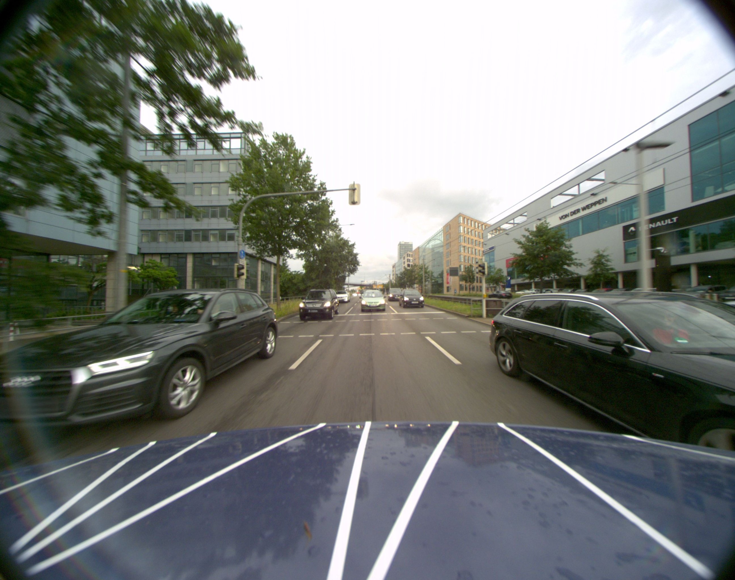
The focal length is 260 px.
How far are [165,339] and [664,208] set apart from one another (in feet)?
157

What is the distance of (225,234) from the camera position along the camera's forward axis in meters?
39.5

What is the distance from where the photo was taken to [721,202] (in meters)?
25.8

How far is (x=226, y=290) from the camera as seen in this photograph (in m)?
36.5

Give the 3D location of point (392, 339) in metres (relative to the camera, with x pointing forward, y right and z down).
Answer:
(8.64, 0.80, 1.56)

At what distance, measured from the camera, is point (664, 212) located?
30.7 metres

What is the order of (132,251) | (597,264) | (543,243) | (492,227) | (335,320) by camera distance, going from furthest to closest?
1. (492,227)
2. (543,243)
3. (597,264)
4. (132,251)
5. (335,320)

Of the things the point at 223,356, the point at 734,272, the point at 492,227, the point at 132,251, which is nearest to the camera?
the point at 223,356

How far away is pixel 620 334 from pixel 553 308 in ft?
3.26

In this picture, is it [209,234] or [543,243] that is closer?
[543,243]

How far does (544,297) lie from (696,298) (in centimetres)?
1604

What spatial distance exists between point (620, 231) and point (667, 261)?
30.8 ft

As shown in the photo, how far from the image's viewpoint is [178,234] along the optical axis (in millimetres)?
39723

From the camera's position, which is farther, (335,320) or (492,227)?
(492,227)

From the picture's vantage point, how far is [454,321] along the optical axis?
41.6 ft

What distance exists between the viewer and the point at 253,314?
19.0 ft

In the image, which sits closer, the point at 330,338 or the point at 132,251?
the point at 330,338

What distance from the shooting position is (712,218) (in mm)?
26490

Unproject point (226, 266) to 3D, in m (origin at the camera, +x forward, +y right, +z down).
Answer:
(36.67, -20.17, -3.74)

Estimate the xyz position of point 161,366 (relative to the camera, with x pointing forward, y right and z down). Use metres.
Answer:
(2.98, -2.39, 0.85)

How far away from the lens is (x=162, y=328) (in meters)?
4.75

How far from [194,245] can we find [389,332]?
3752cm

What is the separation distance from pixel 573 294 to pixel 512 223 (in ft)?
137
